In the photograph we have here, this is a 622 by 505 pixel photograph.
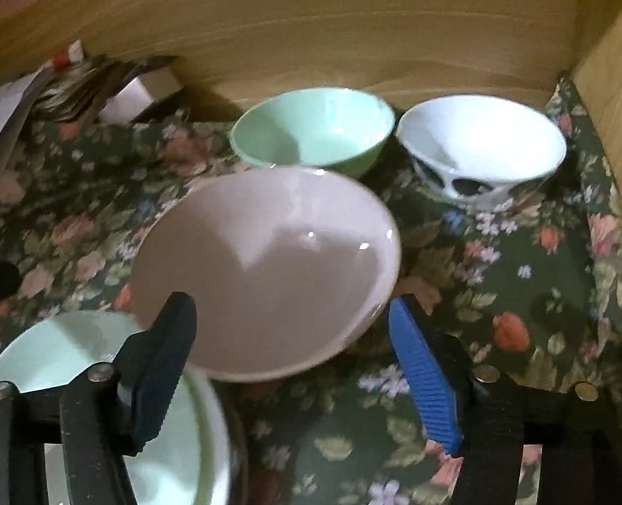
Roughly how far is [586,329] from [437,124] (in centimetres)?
22.1

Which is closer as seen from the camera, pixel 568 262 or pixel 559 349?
pixel 559 349

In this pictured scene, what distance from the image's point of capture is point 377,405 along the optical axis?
184mm

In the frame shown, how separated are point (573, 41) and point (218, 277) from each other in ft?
1.27

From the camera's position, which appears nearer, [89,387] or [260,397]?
[89,387]

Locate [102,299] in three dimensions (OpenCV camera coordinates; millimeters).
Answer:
(-170, 43, 265)

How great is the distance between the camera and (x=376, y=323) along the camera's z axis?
226 millimetres

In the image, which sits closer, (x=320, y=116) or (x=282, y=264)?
(x=282, y=264)

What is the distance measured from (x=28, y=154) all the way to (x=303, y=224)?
308mm

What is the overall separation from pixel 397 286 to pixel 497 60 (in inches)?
9.71

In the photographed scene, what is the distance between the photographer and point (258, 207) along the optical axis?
10.13 inches

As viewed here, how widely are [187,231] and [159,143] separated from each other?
142 millimetres

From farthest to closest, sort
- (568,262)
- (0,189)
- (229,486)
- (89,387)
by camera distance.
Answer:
(0,189)
(568,262)
(229,486)
(89,387)

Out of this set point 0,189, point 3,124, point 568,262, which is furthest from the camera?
point 0,189

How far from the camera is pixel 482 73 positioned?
1.001 ft

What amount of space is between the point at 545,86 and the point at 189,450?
1.399ft

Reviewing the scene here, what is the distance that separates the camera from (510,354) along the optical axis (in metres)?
0.19

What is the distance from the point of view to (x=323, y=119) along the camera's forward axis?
35.4 centimetres

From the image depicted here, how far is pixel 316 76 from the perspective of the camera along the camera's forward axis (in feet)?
1.13

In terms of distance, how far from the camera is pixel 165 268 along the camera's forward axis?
0.729 feet

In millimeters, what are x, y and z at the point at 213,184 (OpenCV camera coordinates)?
(-69, -47, 251)

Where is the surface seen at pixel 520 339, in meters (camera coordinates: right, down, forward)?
(0.129, 0.057, 0.195)

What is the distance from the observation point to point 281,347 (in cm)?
21.3
